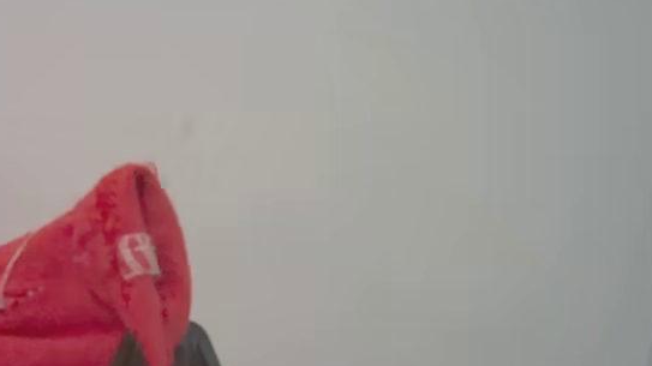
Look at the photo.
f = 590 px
Could you estimate how far the point at <306, 119> is from the camera? Reply in plain English. Answer: The photo places the point at <306, 119> at a depth of 366 millimeters.
Could you estimate how far the point at <438, 228> is from the camera? Reply in plain English. Answer: The photo places the point at <438, 228> at a depth of 378 millimeters.
Could you estimate how far the point at <434, 179> is from the camera? Reply in plain English. Answer: The photo places the point at <434, 179> at a depth of 379 millimeters.
